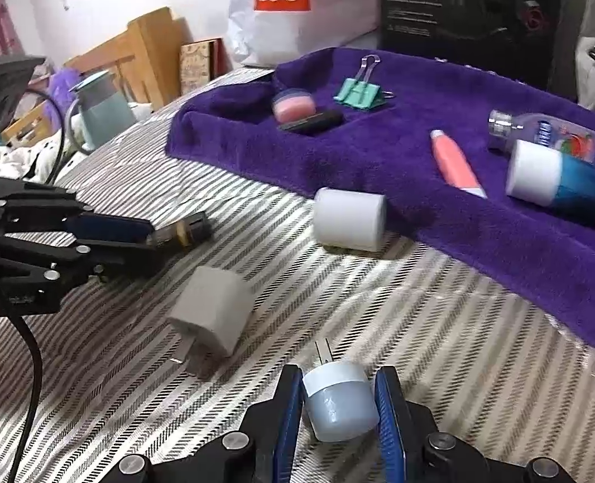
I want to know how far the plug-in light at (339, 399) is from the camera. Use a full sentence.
The range from the camera to the plug-in light at (339, 399) is 9.5 cm.
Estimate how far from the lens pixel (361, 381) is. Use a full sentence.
Relative to the camera, pixel (361, 381) sits at a depth of 10.0 cm.
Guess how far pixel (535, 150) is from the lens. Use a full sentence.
The scene depth at pixel (535, 150) is 15.5 cm.
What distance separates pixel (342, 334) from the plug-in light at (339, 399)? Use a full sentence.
The actual distance between pixel (342, 334) and the plug-in light at (339, 399) is close to 4.8 cm.
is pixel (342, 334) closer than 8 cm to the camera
No
